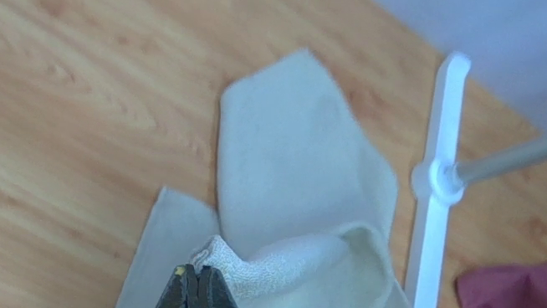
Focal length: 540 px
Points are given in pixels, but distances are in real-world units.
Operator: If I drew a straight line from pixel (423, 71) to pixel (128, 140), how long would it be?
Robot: approximately 41.3cm
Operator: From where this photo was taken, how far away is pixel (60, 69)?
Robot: approximately 46.5cm
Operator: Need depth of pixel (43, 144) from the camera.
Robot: approximately 43.3cm
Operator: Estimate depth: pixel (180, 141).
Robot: approximately 50.3cm
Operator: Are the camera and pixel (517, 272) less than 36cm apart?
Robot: no
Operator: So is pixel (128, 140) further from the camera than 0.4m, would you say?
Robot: yes
